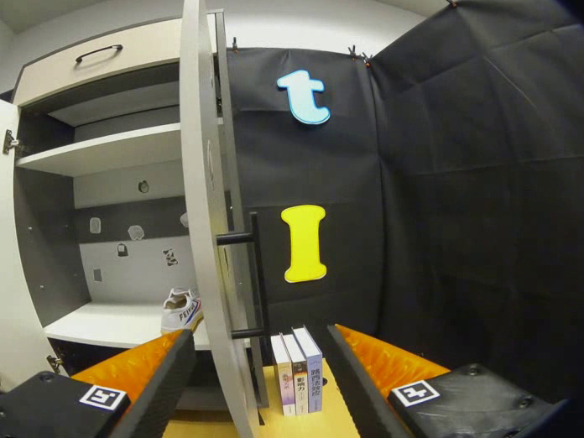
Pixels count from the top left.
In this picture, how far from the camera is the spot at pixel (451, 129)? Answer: 28.8 in
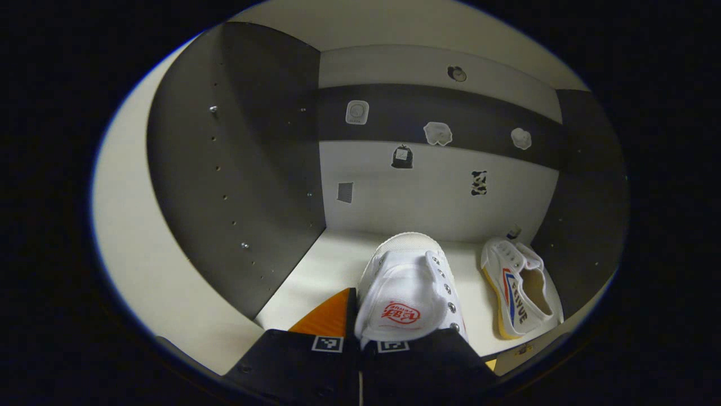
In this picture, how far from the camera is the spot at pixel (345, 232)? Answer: 14.8 in
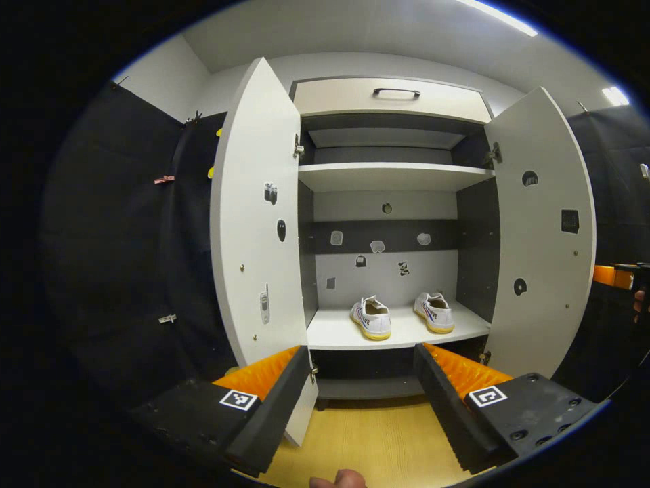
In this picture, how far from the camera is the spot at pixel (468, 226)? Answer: 21.3 in
